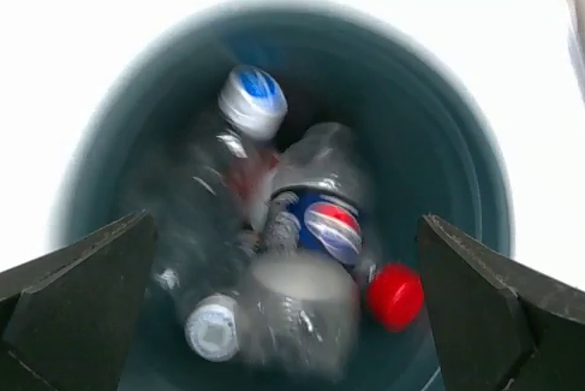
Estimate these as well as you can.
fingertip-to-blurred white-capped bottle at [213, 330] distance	154mm.
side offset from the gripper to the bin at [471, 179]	Right 105mm.
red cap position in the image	[394, 295]
